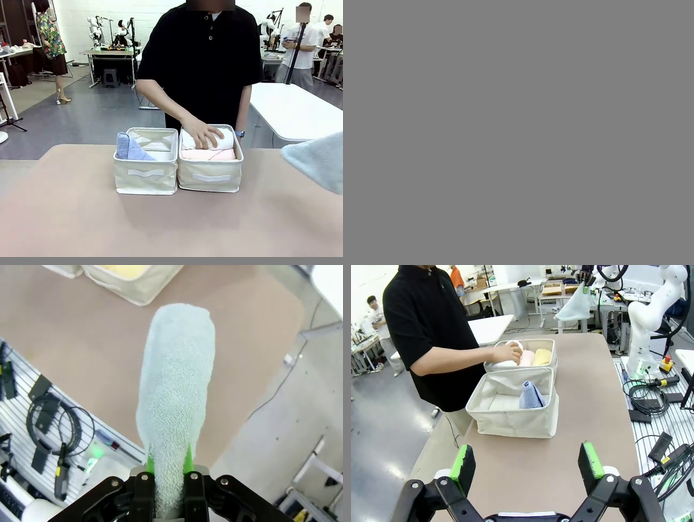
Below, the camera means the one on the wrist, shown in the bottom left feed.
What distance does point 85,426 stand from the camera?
61.2 centimetres

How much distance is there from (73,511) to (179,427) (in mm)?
81

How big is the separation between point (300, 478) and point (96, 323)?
1975mm

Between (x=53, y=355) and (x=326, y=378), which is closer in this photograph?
(x=53, y=355)

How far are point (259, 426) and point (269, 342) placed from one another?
44.28 inches

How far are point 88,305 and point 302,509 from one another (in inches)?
77.56

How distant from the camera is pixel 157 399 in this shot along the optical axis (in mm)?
132

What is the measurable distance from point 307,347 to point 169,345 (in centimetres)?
172.4

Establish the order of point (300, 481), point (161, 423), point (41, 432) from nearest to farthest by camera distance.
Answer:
1. point (161, 423)
2. point (41, 432)
3. point (300, 481)

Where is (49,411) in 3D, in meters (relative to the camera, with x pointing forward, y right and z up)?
(0.590, -0.430, -0.048)

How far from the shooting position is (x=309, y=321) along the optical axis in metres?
1.31

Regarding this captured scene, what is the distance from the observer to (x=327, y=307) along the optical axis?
4.219ft

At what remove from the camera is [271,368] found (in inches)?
17.92

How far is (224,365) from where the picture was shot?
453mm

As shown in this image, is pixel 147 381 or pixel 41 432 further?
pixel 41 432

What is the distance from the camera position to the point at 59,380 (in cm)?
45.2

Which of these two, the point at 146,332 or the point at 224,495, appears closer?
the point at 224,495

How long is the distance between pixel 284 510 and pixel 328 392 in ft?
3.82

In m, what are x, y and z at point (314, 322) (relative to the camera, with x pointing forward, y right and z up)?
(1.307, 1.264, 0.673)

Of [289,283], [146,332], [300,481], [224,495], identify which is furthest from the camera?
[300,481]

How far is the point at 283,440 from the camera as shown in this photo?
1.43 metres

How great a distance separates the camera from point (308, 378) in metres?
1.38

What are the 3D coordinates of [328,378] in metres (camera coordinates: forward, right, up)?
(1.381, 1.451, 0.185)
